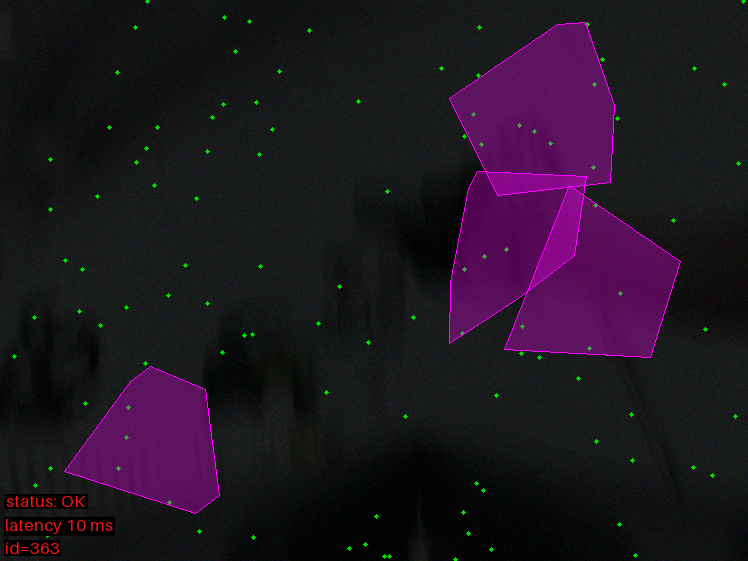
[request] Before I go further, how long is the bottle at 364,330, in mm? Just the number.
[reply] 171
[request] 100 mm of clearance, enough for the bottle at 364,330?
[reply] yes
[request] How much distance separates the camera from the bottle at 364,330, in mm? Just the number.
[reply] 270
